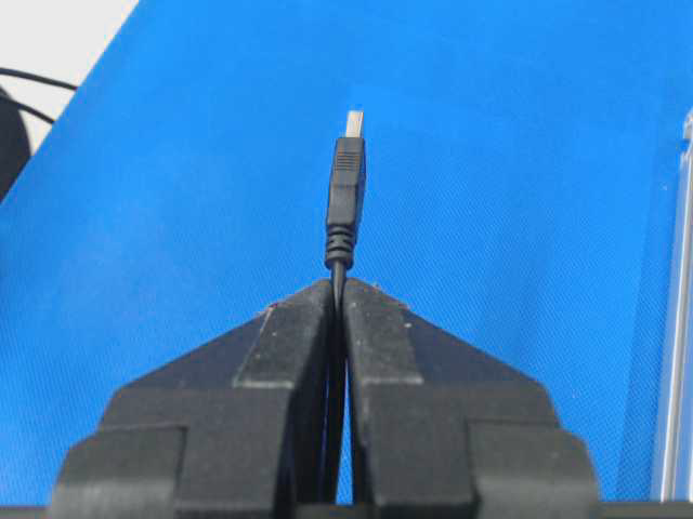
What's the depth of the spot at pixel [561, 146] in this frame? (Unit: m)
0.278 m.

Compute the norm of the vector from the spot at pixel [545, 435] to the spot at pixel [261, 369]. (Unit: m)
0.036 m.

How far does the spot at pixel [545, 435] lie from the point of view of this shot? (Unit: m)
0.071 m.

